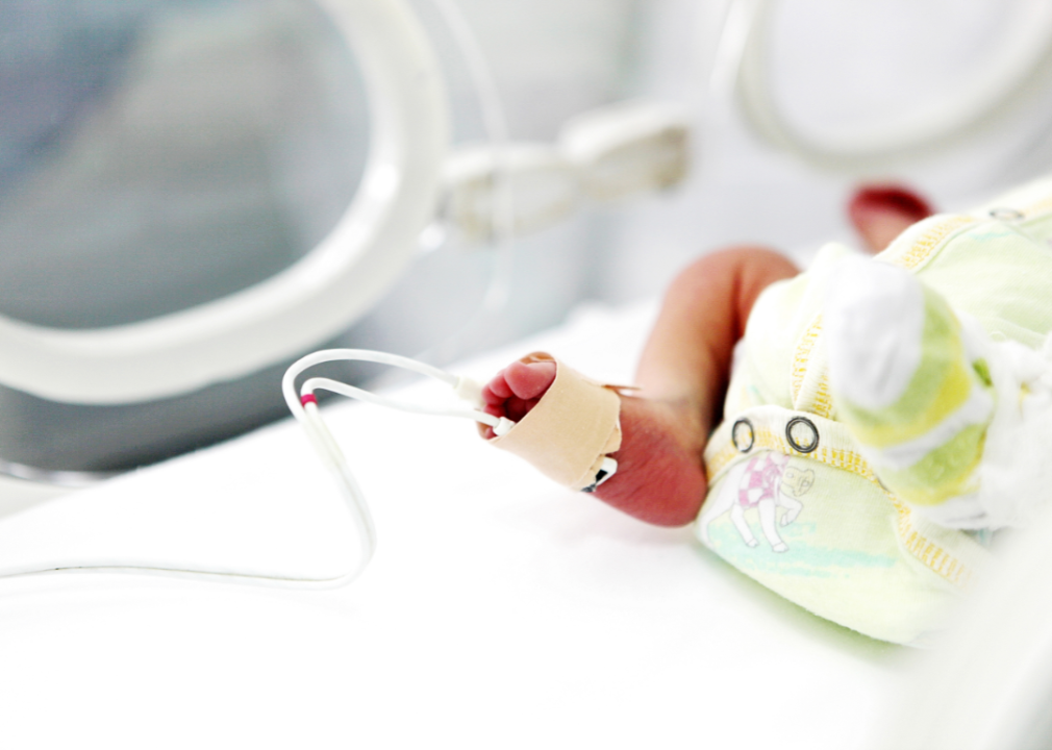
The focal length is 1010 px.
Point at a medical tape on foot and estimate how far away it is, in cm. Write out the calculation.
Pixel: (567, 427)
Endpoints: (546, 475), (589, 378)
Size in pixels = sqrt((589 - 546)**2 + (475 - 378)**2) = 106 px
Physical size ~ 3.1 cm
Distance = focal length * physical size / size in pixels = 1010 * 3.1 / 106 = 29.5 cm
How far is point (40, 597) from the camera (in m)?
0.32
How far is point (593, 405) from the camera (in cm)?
29.5
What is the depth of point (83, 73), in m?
0.43
